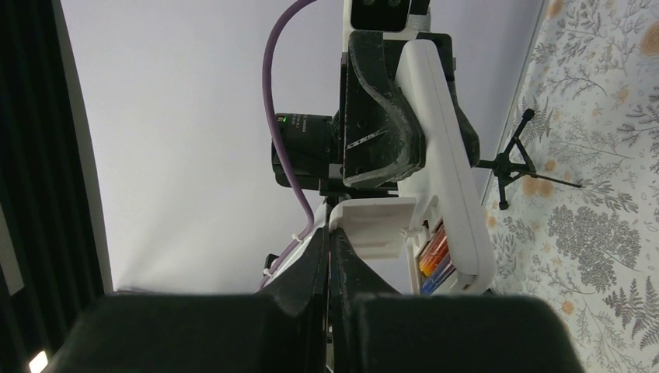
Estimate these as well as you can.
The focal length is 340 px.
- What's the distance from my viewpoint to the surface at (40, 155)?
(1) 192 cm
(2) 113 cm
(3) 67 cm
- 1
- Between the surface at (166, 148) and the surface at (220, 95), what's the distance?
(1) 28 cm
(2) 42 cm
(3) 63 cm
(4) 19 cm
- 4
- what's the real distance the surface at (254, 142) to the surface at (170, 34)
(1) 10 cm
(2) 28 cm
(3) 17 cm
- 2
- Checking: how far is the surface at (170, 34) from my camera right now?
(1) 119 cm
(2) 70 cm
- 2
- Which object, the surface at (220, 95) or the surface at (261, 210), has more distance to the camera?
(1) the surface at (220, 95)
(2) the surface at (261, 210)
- 2
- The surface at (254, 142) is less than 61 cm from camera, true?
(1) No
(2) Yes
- 1
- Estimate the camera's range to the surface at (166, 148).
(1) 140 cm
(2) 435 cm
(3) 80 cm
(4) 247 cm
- 3
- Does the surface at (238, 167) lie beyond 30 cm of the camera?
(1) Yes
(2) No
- 1
